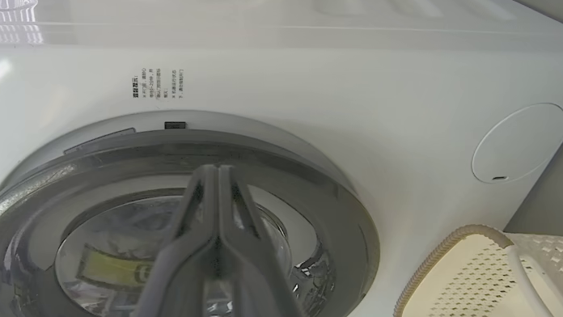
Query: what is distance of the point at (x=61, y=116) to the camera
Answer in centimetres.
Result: 32.2 centimetres
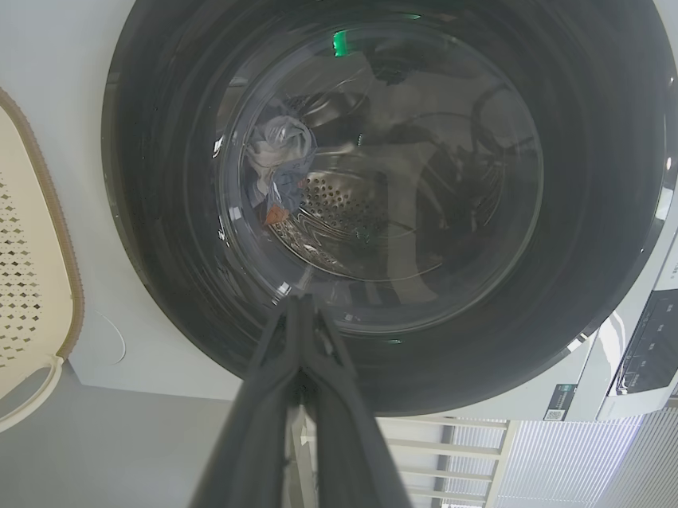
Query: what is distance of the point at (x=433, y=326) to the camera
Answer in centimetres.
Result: 39.9 centimetres
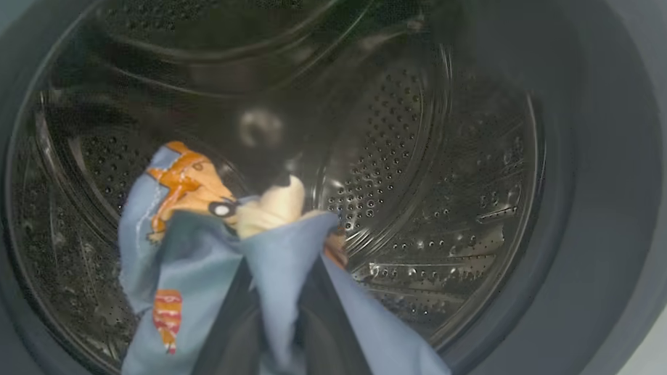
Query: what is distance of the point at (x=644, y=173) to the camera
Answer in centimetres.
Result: 14.1 centimetres
